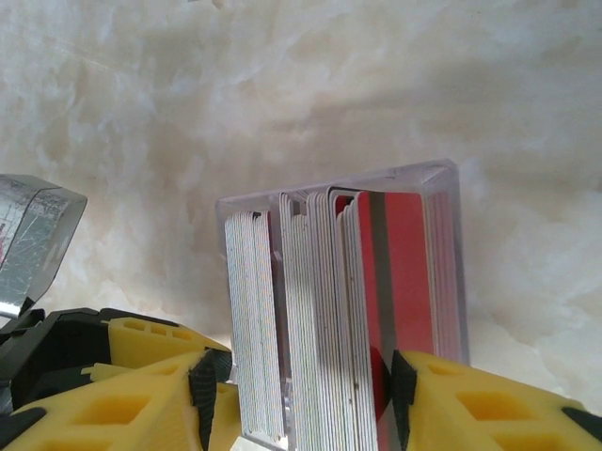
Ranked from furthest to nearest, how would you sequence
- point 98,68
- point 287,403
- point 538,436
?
point 98,68
point 287,403
point 538,436

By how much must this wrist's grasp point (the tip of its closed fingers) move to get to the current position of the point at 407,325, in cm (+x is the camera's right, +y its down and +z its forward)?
(3.0, -0.7, 1.4)

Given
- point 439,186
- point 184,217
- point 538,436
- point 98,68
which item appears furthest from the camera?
point 98,68

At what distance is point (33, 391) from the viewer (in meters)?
0.117

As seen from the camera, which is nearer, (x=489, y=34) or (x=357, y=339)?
(x=357, y=339)

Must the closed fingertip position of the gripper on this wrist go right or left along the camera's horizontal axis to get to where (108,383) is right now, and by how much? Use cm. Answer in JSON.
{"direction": "left", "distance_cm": 3.9}

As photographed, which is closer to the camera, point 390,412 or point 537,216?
point 390,412

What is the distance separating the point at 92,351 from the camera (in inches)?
6.56

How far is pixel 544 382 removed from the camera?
143mm

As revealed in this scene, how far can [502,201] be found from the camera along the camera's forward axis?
0.484ft

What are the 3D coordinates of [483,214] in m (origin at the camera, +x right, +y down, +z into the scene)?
(0.075, -0.006, 0.151)

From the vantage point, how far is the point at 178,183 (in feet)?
0.768

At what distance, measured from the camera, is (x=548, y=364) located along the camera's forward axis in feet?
0.466

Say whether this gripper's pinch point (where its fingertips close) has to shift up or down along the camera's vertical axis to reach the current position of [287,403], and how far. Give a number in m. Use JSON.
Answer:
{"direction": "down", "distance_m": 0.025}

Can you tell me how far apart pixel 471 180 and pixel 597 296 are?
0.202 ft

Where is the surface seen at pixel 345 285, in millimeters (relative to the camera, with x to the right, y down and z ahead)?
(12, 15, 103)

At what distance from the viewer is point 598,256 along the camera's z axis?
133 mm

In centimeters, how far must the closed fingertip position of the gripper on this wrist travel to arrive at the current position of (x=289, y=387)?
4.0

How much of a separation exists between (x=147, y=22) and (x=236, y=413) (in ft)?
0.801

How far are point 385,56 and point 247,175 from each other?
0.092 m

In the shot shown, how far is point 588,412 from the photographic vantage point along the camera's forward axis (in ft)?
0.203

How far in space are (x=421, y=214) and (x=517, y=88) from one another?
7.5 centimetres

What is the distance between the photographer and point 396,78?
16.6 centimetres

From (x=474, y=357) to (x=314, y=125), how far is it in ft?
0.424

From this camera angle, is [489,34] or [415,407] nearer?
[415,407]

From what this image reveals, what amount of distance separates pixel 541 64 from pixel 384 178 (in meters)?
0.073

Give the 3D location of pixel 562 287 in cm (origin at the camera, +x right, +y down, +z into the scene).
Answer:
(9.9, 2.2, 13.9)
